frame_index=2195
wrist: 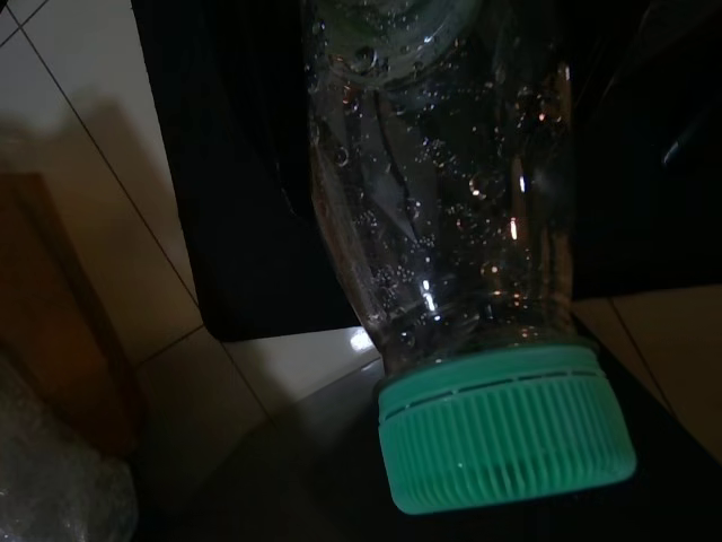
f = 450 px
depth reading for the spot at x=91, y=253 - 0.829 metres
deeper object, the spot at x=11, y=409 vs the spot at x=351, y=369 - the spot at x=351, y=369
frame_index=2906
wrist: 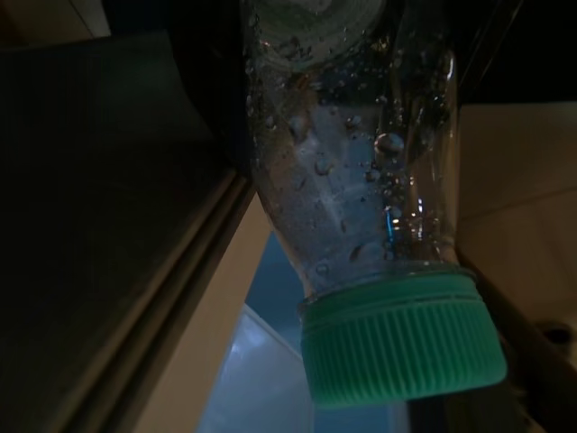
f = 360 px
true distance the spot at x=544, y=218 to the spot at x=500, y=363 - 0.980 metres
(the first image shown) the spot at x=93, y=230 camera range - 0.821 metres
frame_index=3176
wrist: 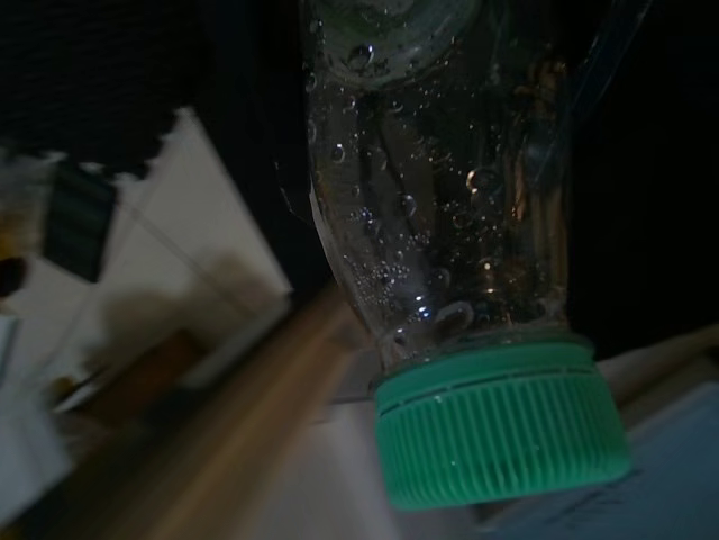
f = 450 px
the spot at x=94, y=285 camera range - 0.934 metres
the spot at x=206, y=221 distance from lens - 0.843 metres
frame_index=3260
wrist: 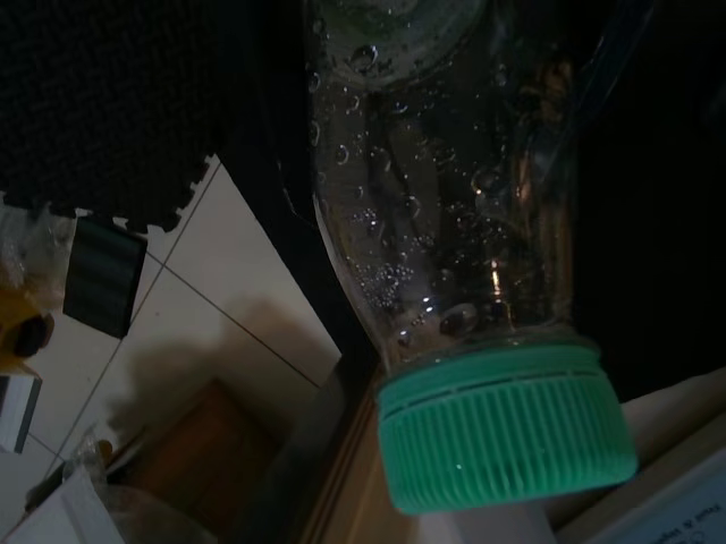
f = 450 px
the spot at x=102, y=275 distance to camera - 0.863 metres
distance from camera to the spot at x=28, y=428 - 1.020 metres
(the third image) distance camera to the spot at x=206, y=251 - 0.860 metres
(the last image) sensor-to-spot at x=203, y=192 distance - 0.800 metres
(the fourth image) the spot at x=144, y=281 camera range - 0.872 metres
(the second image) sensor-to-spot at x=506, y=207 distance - 0.881 metres
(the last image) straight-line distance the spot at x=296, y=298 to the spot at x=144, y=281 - 0.312 metres
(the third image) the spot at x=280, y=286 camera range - 0.844 metres
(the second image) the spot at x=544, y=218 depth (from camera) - 0.883 metres
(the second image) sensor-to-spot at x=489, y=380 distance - 0.098 metres
